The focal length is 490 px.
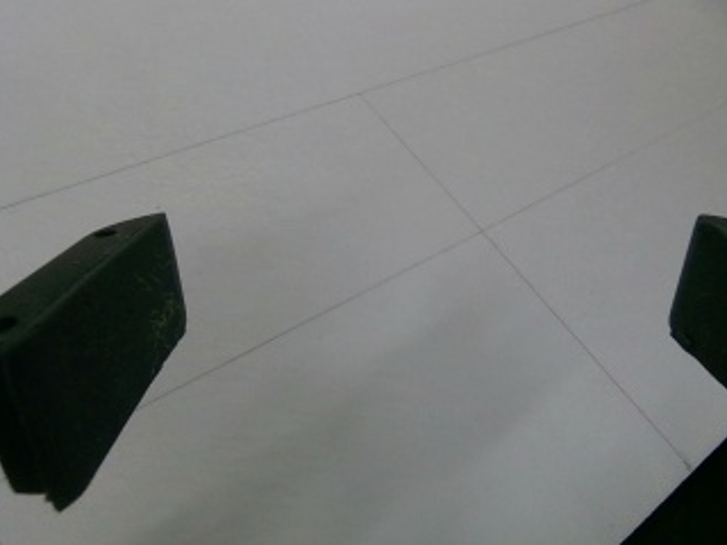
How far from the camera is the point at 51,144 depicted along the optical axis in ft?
0.66

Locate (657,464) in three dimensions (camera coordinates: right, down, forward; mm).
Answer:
(94, 61, 151)

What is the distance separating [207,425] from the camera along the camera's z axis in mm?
147

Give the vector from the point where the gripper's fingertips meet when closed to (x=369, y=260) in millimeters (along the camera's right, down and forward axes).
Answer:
(-9, 0, 76)

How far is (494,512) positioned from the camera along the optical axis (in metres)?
0.14

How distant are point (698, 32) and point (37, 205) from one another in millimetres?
366

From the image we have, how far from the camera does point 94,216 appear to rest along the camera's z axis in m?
0.18

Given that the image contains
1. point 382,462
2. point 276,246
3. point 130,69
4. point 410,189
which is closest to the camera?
point 382,462

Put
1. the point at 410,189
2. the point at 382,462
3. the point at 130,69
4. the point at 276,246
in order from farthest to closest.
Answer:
the point at 130,69
the point at 410,189
the point at 276,246
the point at 382,462

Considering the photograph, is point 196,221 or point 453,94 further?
point 453,94

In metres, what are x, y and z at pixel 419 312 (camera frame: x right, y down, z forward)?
(0.020, 0.014, 0.173)

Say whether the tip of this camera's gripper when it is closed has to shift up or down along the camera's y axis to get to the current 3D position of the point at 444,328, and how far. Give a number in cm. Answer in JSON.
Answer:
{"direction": "down", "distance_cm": 2.4}

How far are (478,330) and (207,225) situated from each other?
0.10m

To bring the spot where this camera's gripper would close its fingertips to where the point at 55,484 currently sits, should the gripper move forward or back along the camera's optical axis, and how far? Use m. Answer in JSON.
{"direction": "back", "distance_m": 0.045}

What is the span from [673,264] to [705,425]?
6.7cm

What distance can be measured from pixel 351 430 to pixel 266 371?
3.2 centimetres

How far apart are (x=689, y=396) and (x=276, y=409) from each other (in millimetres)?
141

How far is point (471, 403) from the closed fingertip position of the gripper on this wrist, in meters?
0.07

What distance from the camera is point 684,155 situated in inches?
9.09

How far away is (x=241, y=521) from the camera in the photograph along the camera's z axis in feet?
0.44

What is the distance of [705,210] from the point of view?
0.21 metres

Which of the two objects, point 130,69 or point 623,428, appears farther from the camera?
point 130,69

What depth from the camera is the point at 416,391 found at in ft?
0.52

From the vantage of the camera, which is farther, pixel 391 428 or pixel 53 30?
pixel 53 30

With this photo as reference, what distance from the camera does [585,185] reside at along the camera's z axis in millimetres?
215

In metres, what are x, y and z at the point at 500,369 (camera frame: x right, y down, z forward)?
(0.047, 0.033, 0.164)

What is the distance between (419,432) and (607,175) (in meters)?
0.15
